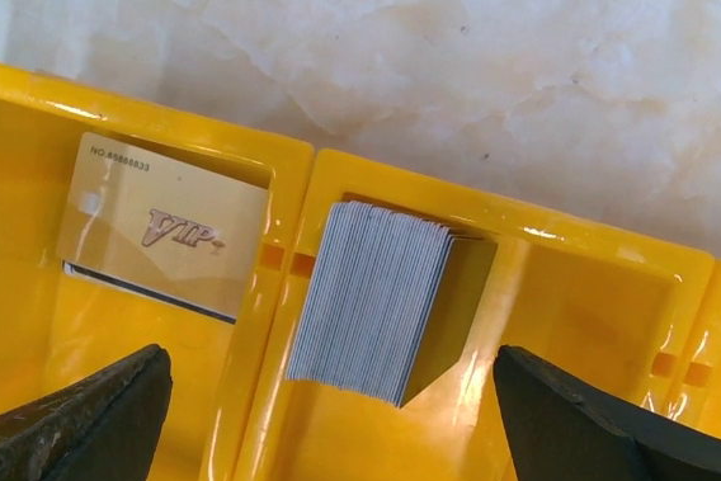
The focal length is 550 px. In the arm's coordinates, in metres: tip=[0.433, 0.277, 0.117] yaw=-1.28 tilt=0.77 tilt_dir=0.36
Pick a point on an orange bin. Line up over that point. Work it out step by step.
Orange bin: pixel (292, 159)
Where the gripper would land: (337, 346)
Gap right in the image ~ -0.014 m
Gap up in the image ~ 0.054 m
Image right, in the arm's axes = (cos(yaw), sin(yaw)) = (cos(-1.28), sin(-1.28)) = (0.287, -0.958)
Image up, in the arm's axes = (-sin(yaw), cos(yaw)) = (0.958, 0.287)
Move = gap right * image right + gap up * image up = -0.014 * (0.287, -0.958) + 0.054 * (0.958, 0.287) = (0.048, 0.029) m
Goal = tip + move = (0.433, 0.277) + (0.048, 0.029) = (0.481, 0.306) m
Length of the move = sqrt(0.048**2 + 0.029**2) = 0.056 m
Lined up already (within 0.02 m)? 0.056 >= 0.02, so no
